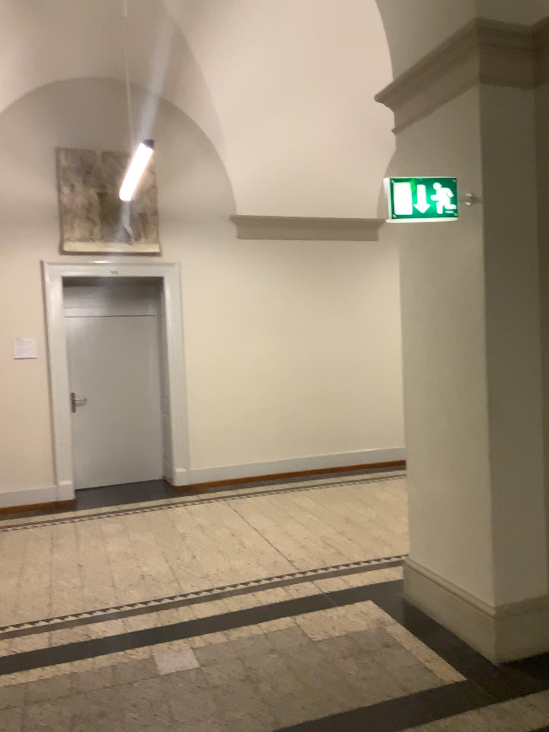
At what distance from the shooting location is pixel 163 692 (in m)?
2.72

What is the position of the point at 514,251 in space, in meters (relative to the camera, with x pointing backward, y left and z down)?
(-2.94, -1.17, -0.52)

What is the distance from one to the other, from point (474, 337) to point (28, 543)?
3722 millimetres

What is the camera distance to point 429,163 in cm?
330

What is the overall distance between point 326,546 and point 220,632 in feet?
4.58

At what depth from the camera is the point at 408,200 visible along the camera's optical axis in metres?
2.89

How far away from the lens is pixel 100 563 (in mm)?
4305

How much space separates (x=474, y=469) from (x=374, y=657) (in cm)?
106

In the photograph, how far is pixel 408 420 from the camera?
11.9 ft

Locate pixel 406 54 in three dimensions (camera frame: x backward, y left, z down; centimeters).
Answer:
(-339, -74, -170)

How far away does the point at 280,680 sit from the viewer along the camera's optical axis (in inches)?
110

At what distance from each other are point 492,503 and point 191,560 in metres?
2.27

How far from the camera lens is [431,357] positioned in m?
3.34

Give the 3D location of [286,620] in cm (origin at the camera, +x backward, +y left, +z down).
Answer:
(-344, -7, 149)

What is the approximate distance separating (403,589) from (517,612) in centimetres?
95

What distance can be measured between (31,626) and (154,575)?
87cm

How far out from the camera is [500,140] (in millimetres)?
2941

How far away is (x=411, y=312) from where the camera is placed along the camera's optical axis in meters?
3.56
